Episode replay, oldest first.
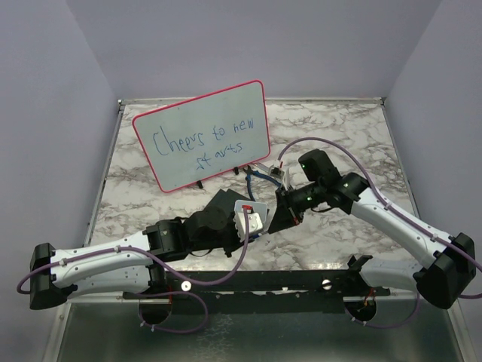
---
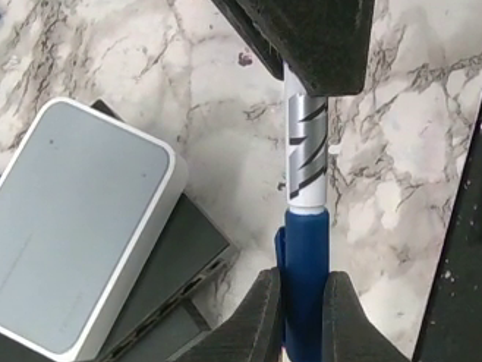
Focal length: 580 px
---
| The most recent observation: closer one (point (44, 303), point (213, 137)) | point (44, 303) |
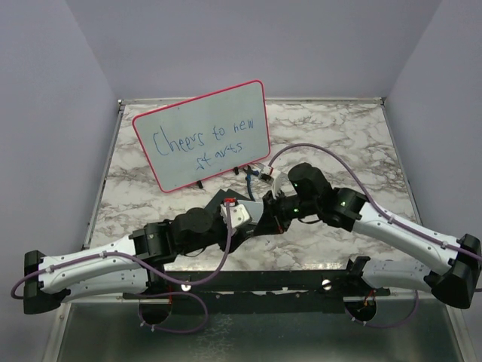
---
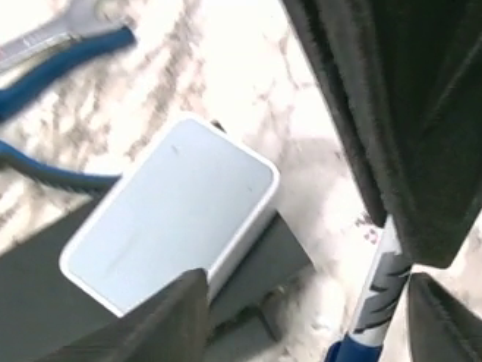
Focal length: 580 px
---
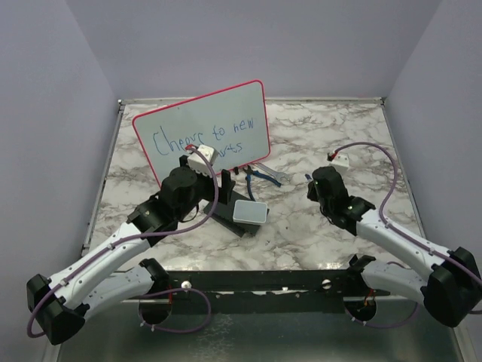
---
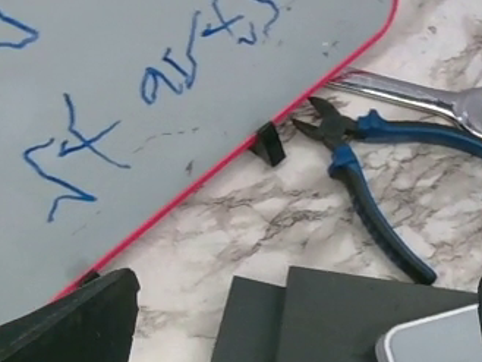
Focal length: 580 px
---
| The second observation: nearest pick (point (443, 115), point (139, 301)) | point (139, 301) |
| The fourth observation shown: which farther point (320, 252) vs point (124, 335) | point (320, 252) |
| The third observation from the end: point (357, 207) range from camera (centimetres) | 35 |
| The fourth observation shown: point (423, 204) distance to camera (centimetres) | 12 |
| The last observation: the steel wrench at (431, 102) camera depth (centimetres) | 42 |
